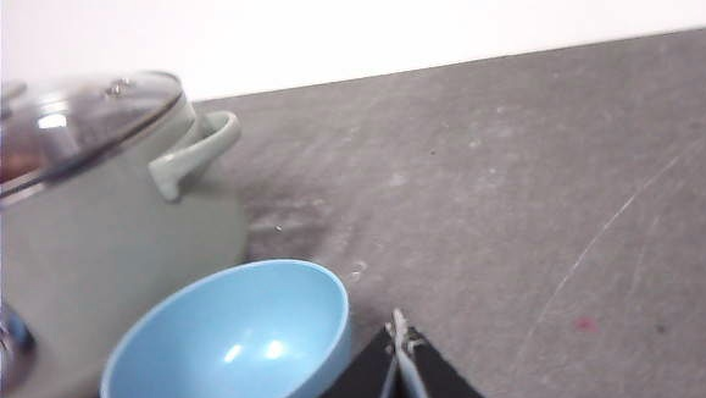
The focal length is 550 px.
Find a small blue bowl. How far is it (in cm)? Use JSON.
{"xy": [227, 350], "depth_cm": 31.7}
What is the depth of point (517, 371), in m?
0.285
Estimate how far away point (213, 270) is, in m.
0.351
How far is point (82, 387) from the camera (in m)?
0.303
